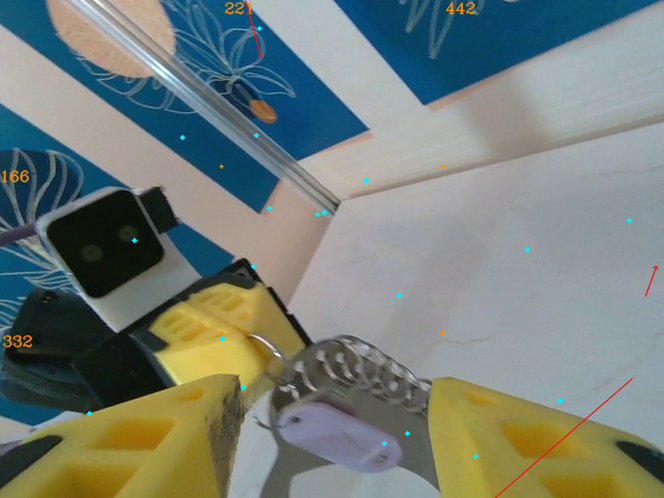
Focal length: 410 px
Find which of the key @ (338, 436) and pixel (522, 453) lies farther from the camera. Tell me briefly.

The key @ (338, 436).

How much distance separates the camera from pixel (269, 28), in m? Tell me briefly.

Close to 0.610 meters.

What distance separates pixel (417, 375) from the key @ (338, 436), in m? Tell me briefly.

Around 0.389 meters, point to point.

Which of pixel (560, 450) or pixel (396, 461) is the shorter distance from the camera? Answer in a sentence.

That's pixel (560, 450).

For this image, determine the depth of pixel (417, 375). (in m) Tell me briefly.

0.500 meters from the camera.

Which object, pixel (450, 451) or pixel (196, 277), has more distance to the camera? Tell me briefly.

Pixel (196, 277), by depth.

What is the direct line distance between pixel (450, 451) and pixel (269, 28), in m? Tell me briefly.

Around 0.658 meters, point to point.

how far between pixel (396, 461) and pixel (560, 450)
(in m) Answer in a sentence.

The distance is about 0.087 meters.

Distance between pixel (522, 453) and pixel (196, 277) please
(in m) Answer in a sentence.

I'd say 0.190 meters.

